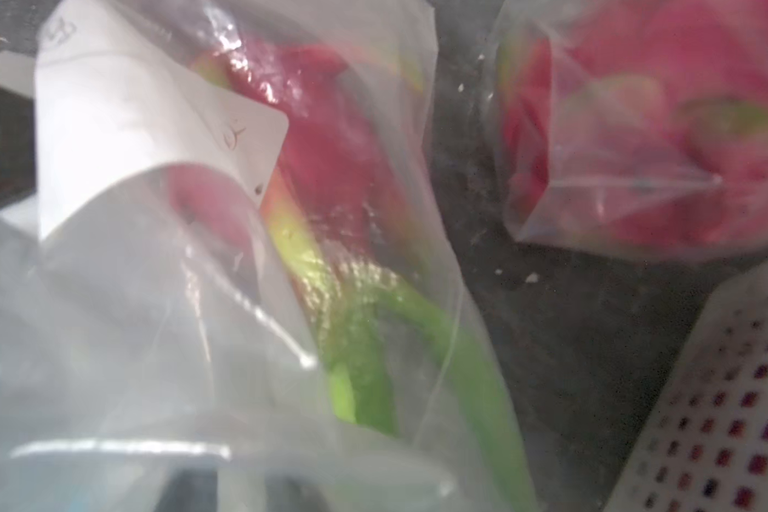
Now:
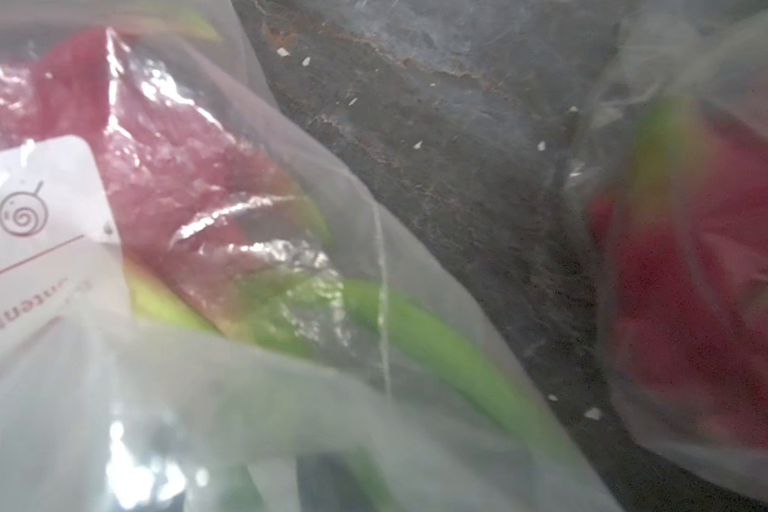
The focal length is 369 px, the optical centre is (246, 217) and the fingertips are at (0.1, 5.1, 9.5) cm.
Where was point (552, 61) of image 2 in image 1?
[459, 26]
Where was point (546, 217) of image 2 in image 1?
[472, 138]
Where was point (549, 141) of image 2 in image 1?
[465, 83]
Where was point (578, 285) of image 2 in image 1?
[498, 181]
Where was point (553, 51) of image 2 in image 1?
[459, 19]
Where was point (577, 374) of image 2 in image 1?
[513, 249]
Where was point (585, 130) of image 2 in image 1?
[487, 69]
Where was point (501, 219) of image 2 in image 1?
[438, 146]
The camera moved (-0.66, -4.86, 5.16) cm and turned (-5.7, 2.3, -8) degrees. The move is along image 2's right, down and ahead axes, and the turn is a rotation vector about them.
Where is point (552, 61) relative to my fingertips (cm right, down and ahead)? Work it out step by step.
In image 1: (459, 26)
Lens distortion: small
With the camera's turn undone = (459, 26) rotated by (5.7, -2.3, 8) degrees = (478, 15)
Parallax in x = 478 - 552 = -74 px
Pixels from centre = 478 - 246 = 232 px
Depth = (focal length × move right - pixels from centre × move ahead) / parallax = (369 × (-0.66) - 232 × 5.16) / (-74) = (-243.54 - 1197.12) / (-74) = -1440.66 / (-74) = 19.5 cm
Right of the camera ≈ 16.3 cm
Down from the camera ≈ -7.7 cm
Offset = (right, down, depth) - fingertips = (16.3, -7.7, 19.5) - (0.1, 5.1, 9.5) = (16.2, -12.8, 10.0) cm
Between the fingers? no
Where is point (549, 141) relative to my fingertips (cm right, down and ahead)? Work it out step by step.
In image 1: (465, 83)
Lens distortion: small
With the camera's turn undone = (465, 83) rotated by (5.7, -2.3, 8) degrees = (472, 76)
Parallax in x = 472 - 549 = -77 px
Pixels from centre = 472 - 246 = 226 px
Depth = (focal length × move right - pixels from centre × move ahead) / parallax = (369 × (-0.66) - 226 × 5.16) / (-77) = (-243.54 - 1166.16) / (-77) = -1409.7 / (-77) = 18.3 cm
Right of the camera ≈ 15.1 cm
Down from the camera ≈ -3.5 cm
Offset = (right, down, depth) - fingertips = (15.1, -3.5, 18.3) - (0.1, 5.1, 9.5) = (15.0, -8.6, 8.8) cm
Between the fingers? no
